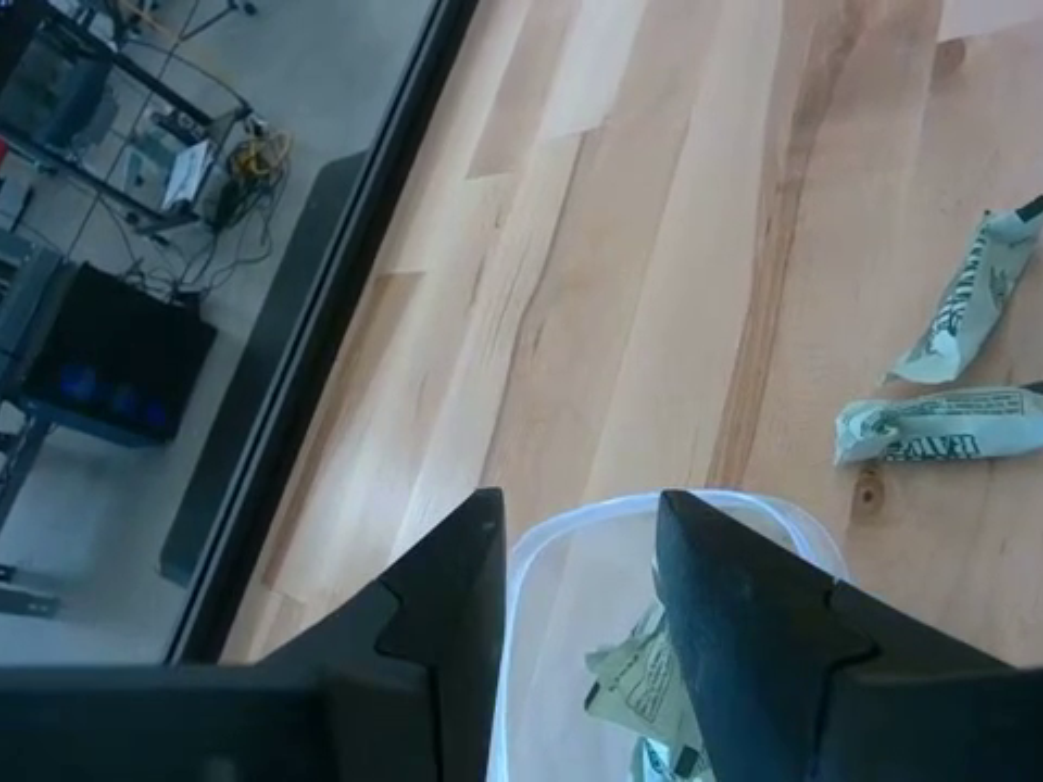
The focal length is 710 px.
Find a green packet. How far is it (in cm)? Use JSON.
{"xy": [978, 292], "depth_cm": 17.7}
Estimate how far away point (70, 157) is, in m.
3.097
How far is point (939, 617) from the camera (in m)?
0.169
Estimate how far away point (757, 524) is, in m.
0.202
